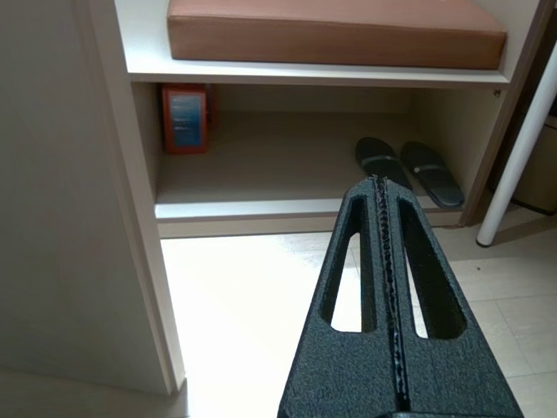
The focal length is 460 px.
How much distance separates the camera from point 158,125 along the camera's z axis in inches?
49.49

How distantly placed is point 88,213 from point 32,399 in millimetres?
465

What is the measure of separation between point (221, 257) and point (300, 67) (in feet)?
1.523

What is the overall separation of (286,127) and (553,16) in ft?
2.463

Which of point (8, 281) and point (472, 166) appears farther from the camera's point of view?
point (472, 166)

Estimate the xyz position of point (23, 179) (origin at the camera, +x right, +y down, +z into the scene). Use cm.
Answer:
(-29.1, -3.3, 57.0)

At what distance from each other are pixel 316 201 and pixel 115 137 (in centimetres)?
71.6

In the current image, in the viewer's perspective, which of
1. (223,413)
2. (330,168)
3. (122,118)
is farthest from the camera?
(330,168)

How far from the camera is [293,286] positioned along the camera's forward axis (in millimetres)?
1035

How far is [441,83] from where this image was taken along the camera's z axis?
0.934 meters

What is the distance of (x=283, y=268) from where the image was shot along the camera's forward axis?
107.3cm

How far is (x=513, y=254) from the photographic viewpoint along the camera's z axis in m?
1.125

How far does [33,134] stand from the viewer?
20.76 inches

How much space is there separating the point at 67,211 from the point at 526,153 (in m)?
0.893

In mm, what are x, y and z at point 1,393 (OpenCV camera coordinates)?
(-481, 324, 860)

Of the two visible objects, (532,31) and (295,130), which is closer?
(532,31)

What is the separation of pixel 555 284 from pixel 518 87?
0.482 meters

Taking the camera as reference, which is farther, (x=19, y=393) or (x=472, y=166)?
(x=472, y=166)

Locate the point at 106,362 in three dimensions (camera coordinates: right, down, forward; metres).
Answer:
(-0.285, 0.257, 0.803)

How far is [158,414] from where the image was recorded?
0.832 meters

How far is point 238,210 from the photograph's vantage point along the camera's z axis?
1.161 meters

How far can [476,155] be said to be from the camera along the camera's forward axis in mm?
1096

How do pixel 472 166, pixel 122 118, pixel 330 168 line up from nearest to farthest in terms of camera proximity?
pixel 122 118 → pixel 472 166 → pixel 330 168
